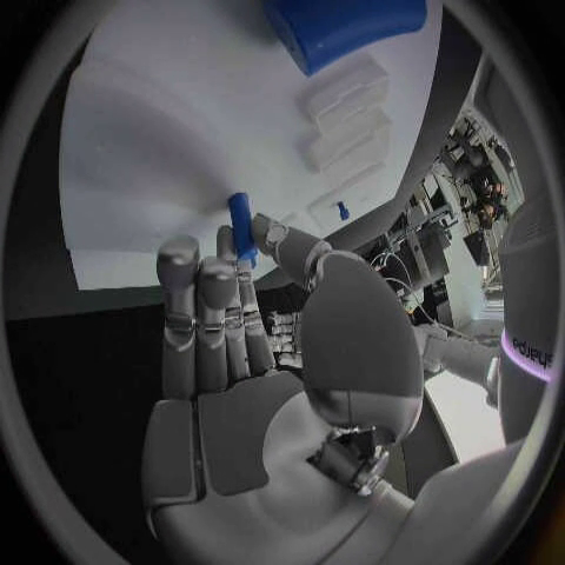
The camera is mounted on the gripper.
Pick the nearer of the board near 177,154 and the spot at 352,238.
the board near 177,154
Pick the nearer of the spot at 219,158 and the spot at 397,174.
the spot at 219,158
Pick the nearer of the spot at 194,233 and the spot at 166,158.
the spot at 166,158
